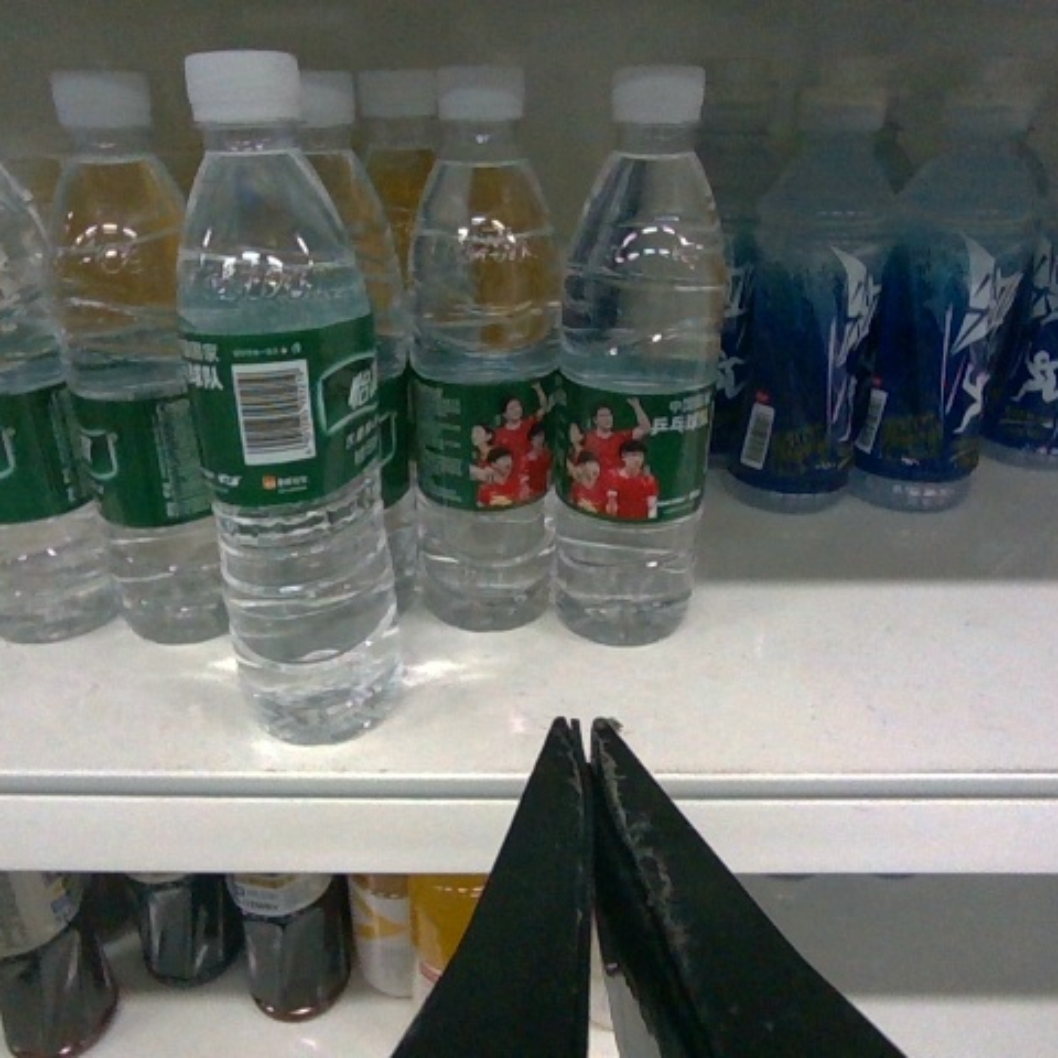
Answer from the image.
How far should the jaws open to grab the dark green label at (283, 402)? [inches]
2.2
